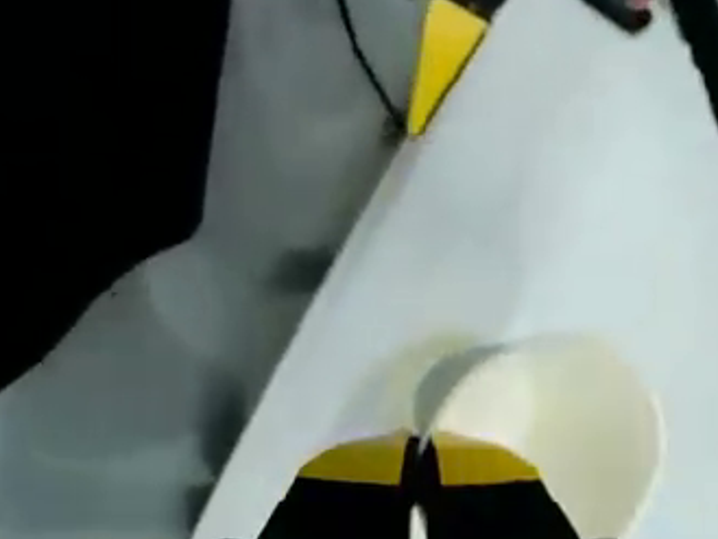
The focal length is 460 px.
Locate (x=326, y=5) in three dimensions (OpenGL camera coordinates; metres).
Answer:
(-0.025, 0.166, -0.261)

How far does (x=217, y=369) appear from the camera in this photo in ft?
1.009

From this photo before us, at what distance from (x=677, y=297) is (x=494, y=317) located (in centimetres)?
16.8

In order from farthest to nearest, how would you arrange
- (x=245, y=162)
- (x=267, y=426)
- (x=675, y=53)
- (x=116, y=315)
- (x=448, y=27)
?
(x=675, y=53), (x=267, y=426), (x=245, y=162), (x=116, y=315), (x=448, y=27)

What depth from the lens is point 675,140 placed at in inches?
14.23

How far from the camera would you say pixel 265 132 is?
0.902ft

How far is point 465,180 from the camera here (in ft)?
1.145

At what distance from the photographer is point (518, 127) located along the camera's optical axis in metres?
0.361

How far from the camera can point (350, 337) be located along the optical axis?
1.045 feet

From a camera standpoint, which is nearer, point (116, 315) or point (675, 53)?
point (116, 315)

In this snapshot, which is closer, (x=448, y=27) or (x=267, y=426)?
(x=448, y=27)

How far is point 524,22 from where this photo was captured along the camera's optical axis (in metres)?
0.393

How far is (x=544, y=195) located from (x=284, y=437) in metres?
0.268

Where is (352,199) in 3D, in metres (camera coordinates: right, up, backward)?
(-0.005, 0.055, -0.365)

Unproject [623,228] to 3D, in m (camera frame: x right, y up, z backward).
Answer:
(0.217, 0.032, -0.339)

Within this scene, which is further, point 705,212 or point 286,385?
point 705,212

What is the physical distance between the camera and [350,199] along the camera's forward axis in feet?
1.191

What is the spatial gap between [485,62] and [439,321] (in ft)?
0.784

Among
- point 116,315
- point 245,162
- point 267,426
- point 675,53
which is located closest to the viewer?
point 116,315

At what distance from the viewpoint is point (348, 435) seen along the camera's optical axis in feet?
0.992

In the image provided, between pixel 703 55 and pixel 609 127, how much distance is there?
0.748 ft

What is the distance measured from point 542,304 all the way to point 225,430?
25.1 centimetres

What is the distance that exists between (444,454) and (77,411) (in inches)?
8.07
